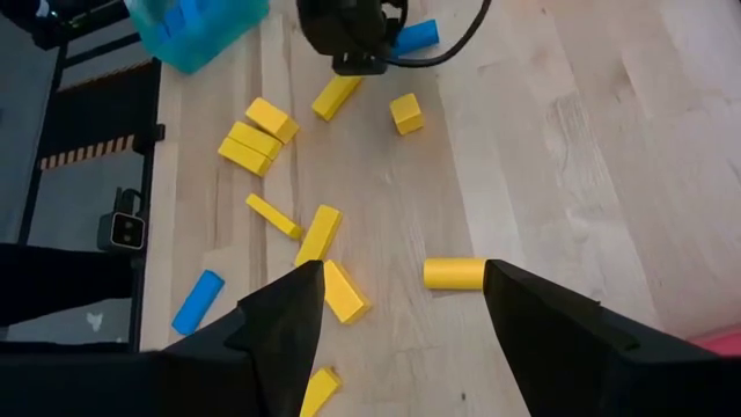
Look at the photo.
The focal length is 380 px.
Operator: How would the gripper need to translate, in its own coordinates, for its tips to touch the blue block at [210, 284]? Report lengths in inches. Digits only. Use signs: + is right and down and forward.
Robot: -8.0, 7.2, 11.3
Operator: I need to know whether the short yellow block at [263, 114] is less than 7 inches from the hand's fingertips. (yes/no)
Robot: no
